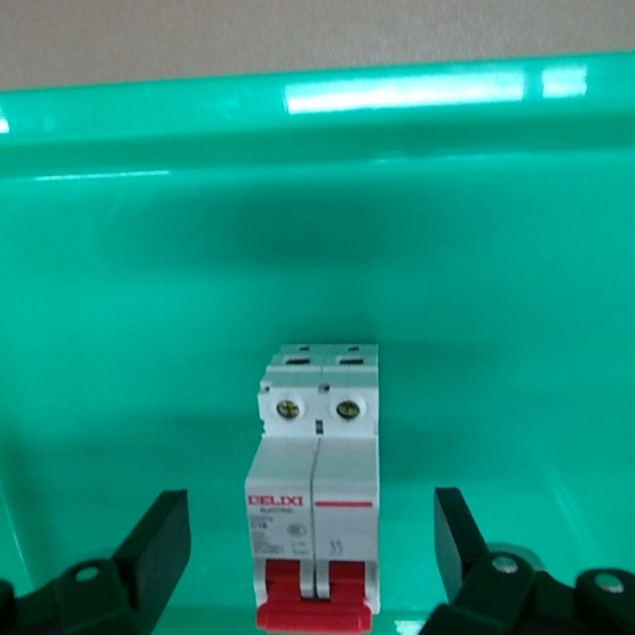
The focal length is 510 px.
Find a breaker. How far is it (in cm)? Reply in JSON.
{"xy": [315, 509], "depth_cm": 13.7}
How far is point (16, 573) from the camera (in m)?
0.227
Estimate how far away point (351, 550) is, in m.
0.140
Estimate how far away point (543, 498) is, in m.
0.205
